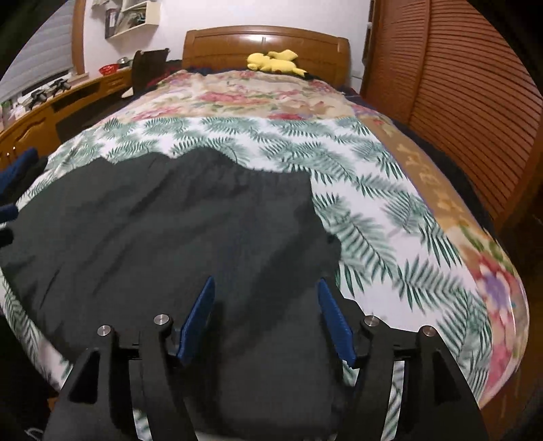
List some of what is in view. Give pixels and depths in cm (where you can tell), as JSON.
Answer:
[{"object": "floral quilt", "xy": [258, 95], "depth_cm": 89.1}, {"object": "wooden desk", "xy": [44, 112]}, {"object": "wooden headboard", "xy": [265, 44]}, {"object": "garment", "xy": [170, 231], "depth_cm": 21.4}, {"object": "palm-leaf sheet", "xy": [373, 210], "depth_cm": 28.2}]

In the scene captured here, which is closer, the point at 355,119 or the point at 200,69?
the point at 355,119

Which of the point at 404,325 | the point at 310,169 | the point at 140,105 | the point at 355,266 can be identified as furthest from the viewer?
the point at 140,105

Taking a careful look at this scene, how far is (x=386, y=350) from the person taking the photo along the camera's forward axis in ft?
0.184

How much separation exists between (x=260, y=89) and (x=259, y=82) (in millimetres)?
166

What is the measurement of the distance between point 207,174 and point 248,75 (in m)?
1.400

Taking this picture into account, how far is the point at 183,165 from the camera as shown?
267mm

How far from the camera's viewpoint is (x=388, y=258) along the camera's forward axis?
8.51 inches

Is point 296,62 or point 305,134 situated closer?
point 305,134

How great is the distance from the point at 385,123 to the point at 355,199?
1.471 ft

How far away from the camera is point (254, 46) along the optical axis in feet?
4.158

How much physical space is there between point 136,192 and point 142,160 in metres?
0.130

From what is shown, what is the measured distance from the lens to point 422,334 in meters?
0.060

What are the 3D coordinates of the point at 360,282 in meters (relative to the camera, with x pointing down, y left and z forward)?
(0.060, -0.099, 0.198)

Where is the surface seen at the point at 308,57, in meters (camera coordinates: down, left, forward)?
(-1.402, -0.352, 1.298)

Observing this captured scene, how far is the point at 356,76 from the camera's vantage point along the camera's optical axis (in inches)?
56.28

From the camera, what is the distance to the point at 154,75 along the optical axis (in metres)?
1.089

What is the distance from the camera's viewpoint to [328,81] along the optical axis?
1408 millimetres
